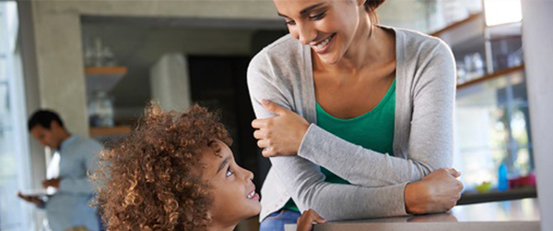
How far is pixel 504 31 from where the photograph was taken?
4059 millimetres

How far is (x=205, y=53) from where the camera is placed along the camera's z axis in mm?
7605

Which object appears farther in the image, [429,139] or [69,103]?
[69,103]

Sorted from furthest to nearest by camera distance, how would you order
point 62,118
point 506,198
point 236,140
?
point 236,140
point 62,118
point 506,198

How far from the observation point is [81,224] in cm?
374

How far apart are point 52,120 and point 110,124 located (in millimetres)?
995

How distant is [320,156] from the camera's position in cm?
119

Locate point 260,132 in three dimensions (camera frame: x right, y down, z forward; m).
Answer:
(-0.03, 0.03, 1.24)

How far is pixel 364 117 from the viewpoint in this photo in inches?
51.3

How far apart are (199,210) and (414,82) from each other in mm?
459

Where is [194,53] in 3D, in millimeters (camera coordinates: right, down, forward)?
(-878, -662, 7559)

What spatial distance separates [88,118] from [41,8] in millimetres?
779

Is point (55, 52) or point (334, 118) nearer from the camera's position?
point (334, 118)

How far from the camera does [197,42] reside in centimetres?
725

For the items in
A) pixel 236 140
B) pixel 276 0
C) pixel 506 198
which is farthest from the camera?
pixel 236 140

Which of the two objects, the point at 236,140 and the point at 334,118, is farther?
the point at 236,140

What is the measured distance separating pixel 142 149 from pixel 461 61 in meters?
3.94

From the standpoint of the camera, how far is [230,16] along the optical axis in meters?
4.86

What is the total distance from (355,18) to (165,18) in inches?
141

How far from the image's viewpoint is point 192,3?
474 centimetres

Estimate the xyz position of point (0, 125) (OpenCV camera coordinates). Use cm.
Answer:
(-184, 6, 475)

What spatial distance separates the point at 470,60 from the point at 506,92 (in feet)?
3.32

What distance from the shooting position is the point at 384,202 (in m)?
1.13
